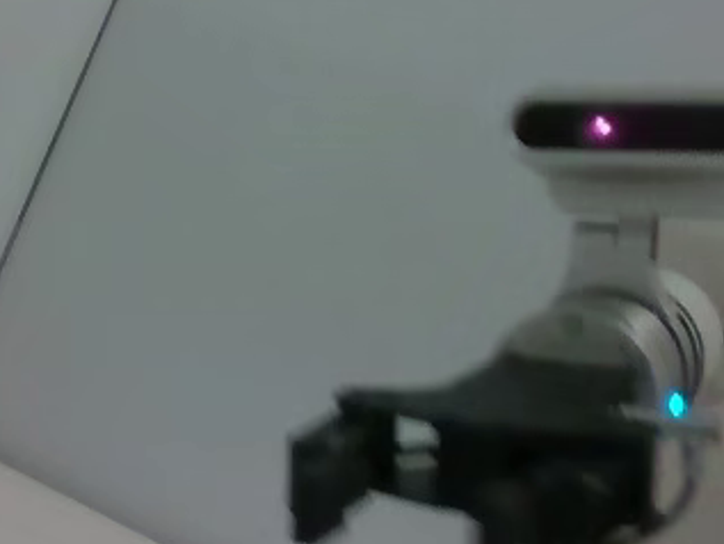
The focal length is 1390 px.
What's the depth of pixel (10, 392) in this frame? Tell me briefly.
It's 93.0 cm away.
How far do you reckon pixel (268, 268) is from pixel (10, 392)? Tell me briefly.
About 19.5 cm.
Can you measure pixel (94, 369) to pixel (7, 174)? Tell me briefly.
Somewhere around 14.1 cm.
